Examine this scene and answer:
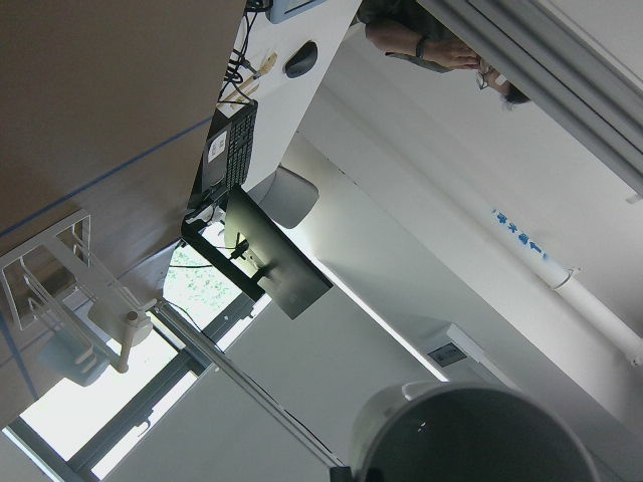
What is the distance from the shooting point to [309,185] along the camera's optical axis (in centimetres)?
233.9

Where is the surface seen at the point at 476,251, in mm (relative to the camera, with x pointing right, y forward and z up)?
(822, 2484, -42)

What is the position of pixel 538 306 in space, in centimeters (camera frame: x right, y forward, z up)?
(114.0, 246.6, -33.4)

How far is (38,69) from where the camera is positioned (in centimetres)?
41.8

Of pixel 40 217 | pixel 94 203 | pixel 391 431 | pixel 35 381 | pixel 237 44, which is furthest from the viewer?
pixel 35 381

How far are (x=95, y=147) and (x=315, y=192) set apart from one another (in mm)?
1801

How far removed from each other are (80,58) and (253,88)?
2.186 ft

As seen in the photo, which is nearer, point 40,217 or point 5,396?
point 40,217

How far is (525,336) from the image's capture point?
2.365 meters

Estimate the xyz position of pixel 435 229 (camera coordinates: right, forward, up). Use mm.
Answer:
(597, 2456, 75)

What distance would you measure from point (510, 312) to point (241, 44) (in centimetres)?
200.4

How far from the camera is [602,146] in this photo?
0.441 metres

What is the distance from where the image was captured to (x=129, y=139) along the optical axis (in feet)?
2.042

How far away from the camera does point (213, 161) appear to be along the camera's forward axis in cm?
103.1

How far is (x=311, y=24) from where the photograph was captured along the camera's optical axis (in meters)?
1.094

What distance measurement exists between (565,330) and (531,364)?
0.250m

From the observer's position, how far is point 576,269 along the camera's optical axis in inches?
99.59

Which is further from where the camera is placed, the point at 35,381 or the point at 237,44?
the point at 35,381

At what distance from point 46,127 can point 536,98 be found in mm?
492

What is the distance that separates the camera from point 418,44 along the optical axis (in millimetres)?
1525

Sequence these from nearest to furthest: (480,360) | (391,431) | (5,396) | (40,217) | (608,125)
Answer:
(391,431), (608,125), (40,217), (5,396), (480,360)

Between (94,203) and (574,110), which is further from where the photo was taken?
(94,203)

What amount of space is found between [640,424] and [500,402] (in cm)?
282.5
